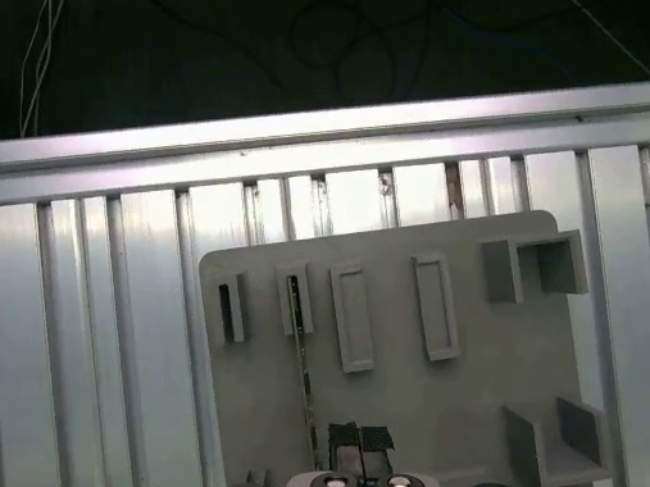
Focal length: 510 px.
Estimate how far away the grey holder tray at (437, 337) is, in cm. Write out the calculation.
Real span ~ 20.6 cm
Opposite edges: (218, 406), (575, 361)
Span in the image = sqrt((575 - 218)**2 + (406 - 361)**2) = 360 px
Distance = focal length * real span / span in the image = 510 * 20.6 / 360 = 29.2 cm
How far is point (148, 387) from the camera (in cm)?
29.0
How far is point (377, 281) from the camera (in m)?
0.288
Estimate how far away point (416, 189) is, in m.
0.300
